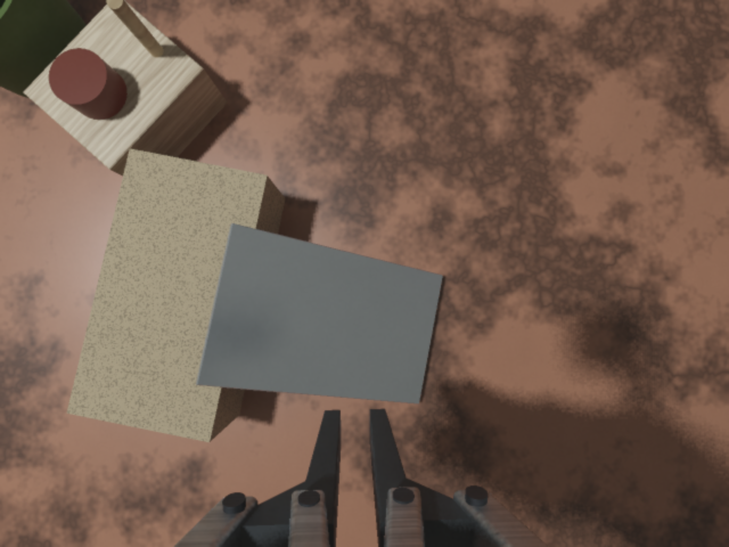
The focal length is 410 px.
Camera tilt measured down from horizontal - 86°
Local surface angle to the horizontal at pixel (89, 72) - 0°
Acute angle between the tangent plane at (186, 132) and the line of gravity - 0°
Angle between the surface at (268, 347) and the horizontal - 25°
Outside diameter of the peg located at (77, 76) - 3 centimetres
